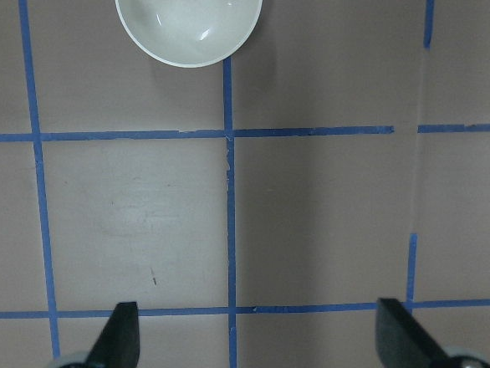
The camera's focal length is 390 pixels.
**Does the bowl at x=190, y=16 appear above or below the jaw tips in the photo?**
above

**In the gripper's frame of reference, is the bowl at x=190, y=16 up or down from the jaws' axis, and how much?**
20.3 cm up

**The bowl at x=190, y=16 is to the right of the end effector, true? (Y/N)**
N

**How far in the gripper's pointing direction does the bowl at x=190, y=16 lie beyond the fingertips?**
32.5 cm

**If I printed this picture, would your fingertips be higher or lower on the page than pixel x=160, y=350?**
higher

